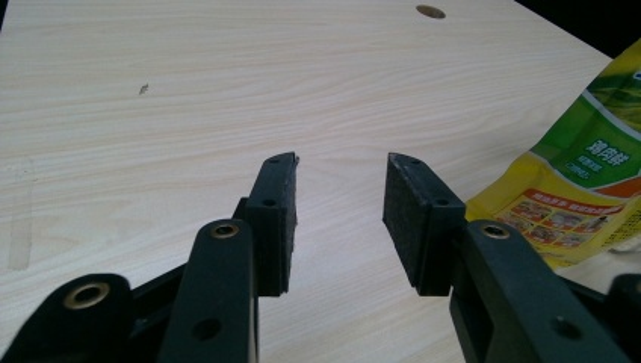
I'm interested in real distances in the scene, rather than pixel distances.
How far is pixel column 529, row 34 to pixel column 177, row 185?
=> About 601 millimeters
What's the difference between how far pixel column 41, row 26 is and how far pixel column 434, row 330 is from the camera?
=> About 125 millimeters
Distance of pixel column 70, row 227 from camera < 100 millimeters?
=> No
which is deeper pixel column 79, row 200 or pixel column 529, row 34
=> Pixel column 529, row 34
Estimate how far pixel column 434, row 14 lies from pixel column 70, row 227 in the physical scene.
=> About 555 millimeters
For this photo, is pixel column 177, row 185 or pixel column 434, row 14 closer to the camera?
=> Pixel column 177, row 185
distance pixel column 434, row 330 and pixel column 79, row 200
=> About 238 millimeters
